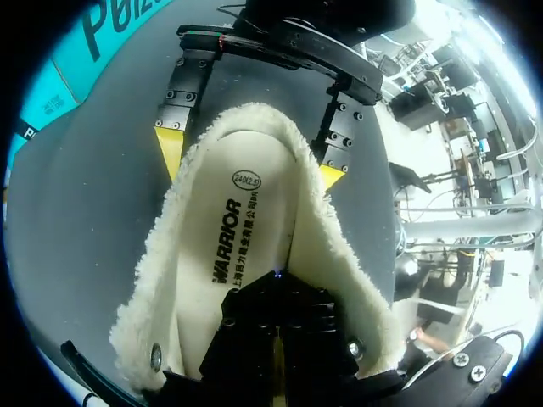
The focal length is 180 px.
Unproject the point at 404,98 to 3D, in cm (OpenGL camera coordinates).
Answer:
(131.8, 114.3, -123.7)

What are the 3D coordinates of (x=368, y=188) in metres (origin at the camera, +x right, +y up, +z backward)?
(0.099, 0.022, -0.176)

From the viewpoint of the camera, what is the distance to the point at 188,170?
0.072 meters

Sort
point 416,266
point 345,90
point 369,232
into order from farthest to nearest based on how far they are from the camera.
point 416,266 > point 369,232 > point 345,90

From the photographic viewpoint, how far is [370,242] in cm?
16.8

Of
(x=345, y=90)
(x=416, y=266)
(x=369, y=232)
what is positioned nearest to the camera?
(x=345, y=90)

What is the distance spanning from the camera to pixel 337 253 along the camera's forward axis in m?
0.075

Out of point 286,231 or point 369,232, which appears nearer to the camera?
point 286,231

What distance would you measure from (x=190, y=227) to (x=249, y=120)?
0.227 ft

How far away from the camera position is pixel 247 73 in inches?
5.67

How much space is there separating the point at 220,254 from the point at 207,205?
0.029 metres

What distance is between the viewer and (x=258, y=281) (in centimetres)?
9.5

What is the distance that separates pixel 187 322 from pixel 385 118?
203.7cm

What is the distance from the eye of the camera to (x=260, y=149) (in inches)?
4.08

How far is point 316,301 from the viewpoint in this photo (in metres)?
0.073

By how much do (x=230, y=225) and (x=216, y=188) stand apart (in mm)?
22

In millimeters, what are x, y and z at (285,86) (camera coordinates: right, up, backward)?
(9, 128, -157)

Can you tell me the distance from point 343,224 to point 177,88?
6.48 inches

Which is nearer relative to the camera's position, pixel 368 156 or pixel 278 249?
pixel 278 249

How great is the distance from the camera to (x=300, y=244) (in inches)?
3.93

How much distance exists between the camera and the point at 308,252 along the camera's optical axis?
9.4 cm

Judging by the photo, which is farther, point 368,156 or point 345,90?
point 368,156

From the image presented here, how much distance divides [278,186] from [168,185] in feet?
0.263
